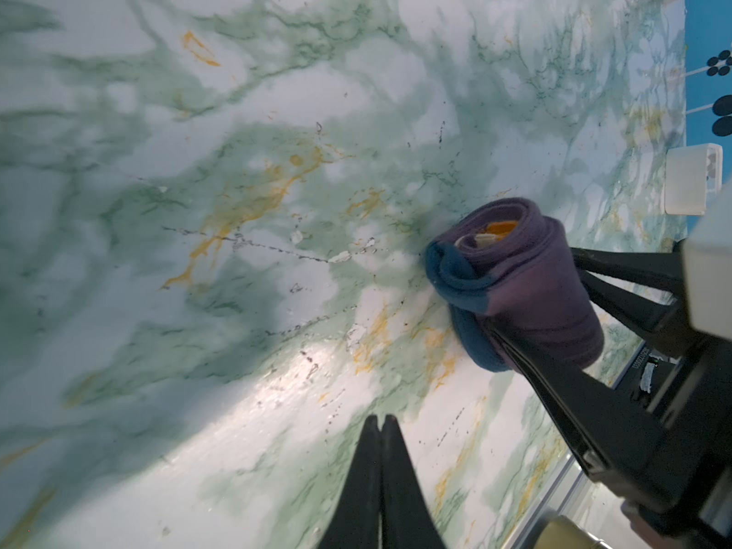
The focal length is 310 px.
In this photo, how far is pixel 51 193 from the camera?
89mm

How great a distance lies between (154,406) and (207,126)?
91mm

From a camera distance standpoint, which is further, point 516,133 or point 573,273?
point 516,133

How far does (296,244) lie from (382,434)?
0.076m

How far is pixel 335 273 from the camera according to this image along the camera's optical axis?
5.51 inches

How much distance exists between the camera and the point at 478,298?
13.8cm

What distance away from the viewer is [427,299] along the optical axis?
173 millimetres

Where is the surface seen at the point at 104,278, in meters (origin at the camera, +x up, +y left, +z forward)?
(-0.001, 0.079, 0.097)

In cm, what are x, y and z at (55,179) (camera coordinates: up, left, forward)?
(2.5, 8.7, 8.9)

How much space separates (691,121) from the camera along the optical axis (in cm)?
46.4

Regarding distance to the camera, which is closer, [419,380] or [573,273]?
[573,273]

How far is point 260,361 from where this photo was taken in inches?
4.97

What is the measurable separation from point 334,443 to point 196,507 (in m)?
0.055

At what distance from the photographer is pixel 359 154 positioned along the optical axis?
0.140 m

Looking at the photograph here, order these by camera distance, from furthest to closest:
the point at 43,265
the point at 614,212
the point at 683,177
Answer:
the point at 683,177
the point at 614,212
the point at 43,265

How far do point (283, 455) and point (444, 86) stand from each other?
18.9cm

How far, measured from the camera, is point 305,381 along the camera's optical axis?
0.451ft

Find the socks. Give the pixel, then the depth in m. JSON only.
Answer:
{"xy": [519, 280], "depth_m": 0.136}
